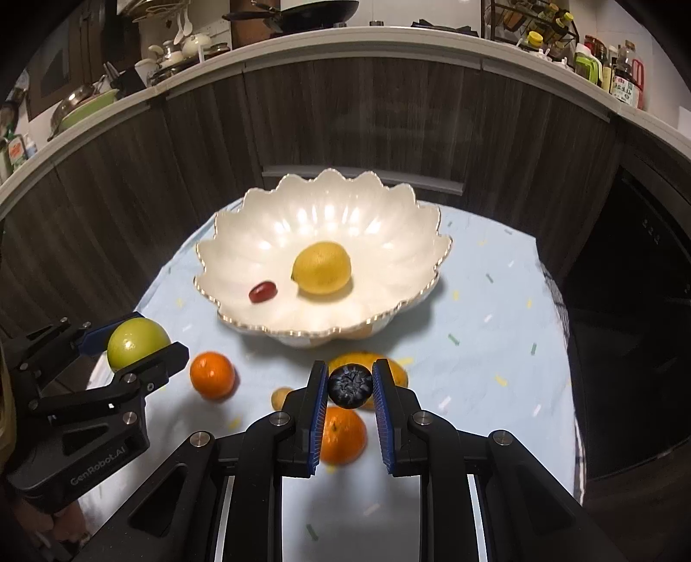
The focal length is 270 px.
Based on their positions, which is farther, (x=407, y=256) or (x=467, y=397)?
(x=407, y=256)

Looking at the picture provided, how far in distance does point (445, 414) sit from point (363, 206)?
0.950ft

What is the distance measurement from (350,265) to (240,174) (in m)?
0.691

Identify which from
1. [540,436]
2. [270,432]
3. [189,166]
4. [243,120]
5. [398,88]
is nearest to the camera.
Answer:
[270,432]

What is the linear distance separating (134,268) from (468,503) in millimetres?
1013

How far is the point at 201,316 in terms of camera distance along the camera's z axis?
0.934 feet

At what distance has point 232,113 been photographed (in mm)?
576

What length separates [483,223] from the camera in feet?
1.258

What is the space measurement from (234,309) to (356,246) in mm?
179

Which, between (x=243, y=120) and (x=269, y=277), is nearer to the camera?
(x=269, y=277)

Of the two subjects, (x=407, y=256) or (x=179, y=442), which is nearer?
(x=179, y=442)

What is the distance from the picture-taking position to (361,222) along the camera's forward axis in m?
0.367

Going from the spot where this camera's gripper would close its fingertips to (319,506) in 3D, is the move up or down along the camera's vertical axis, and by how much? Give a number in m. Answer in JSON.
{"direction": "down", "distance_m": 0.126}

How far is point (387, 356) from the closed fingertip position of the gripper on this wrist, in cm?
12.6

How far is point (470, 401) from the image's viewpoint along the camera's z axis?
211mm

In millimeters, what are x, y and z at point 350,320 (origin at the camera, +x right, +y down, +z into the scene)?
(0, 23, 266)

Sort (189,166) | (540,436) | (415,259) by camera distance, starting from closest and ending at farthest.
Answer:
1. (540,436)
2. (415,259)
3. (189,166)

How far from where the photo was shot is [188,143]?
672 millimetres

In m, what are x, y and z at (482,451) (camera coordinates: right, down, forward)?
(0.038, 0.044, 0.061)

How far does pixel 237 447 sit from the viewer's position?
0.065 m

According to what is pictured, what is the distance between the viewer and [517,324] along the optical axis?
10.15 inches

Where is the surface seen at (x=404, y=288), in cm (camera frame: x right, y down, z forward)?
(5.8, -1.0, 27.9)

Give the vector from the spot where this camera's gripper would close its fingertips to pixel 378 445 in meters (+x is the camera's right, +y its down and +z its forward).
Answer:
(0.022, 0.085, 0.065)

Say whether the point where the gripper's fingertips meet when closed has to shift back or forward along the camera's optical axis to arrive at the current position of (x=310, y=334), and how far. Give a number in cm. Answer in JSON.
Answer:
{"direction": "forward", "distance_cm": 6.5}

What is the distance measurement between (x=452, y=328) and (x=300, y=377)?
0.535 ft

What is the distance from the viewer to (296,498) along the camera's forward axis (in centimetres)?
16.4

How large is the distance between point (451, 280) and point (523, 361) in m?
0.133
